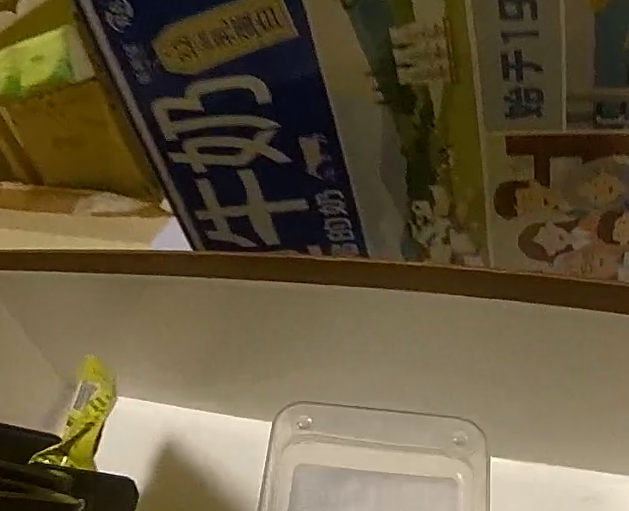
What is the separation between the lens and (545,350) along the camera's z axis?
0.211m

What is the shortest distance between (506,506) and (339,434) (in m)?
0.152

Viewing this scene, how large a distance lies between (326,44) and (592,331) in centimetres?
14.6

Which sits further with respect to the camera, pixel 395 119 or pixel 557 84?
pixel 395 119

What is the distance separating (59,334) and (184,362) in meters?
0.080

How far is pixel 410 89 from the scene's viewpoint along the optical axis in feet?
0.830

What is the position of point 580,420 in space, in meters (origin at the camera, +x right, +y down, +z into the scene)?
(0.105, 0.062, 0.232)

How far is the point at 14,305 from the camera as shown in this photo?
1.069ft

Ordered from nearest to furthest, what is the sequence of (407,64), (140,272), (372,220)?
1. (407,64)
2. (140,272)
3. (372,220)

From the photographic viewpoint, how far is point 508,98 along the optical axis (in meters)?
0.247

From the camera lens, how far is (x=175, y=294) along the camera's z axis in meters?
0.266

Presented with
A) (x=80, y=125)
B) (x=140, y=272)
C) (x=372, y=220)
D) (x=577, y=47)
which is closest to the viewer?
(x=577, y=47)

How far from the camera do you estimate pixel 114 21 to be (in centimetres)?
24.8

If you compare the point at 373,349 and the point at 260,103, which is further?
the point at 260,103

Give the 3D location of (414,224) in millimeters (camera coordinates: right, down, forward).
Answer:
(46, -15, 301)

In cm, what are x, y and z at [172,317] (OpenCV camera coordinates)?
(-6.3, 2.6, 27.9)

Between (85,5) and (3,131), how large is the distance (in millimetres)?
1162

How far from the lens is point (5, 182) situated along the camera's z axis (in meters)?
1.331

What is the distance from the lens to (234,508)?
0.945 ft

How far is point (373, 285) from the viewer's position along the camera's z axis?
0.222 metres

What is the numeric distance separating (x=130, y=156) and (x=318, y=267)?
0.943 m

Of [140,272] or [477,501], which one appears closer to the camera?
[477,501]

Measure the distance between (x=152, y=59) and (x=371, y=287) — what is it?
0.444 ft
